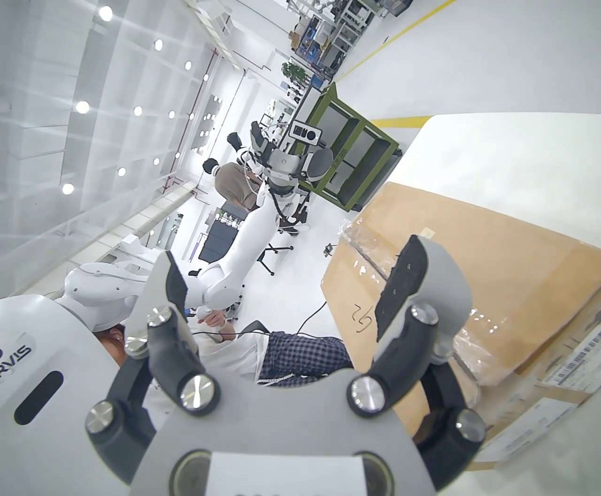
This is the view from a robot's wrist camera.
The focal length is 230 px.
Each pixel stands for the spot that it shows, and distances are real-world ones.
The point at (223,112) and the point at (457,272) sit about six hundred ninety-five centimetres from each other.
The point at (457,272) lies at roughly eight centimetres from the camera.
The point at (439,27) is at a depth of two hundred four centimetres.
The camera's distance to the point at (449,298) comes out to seven centimetres.
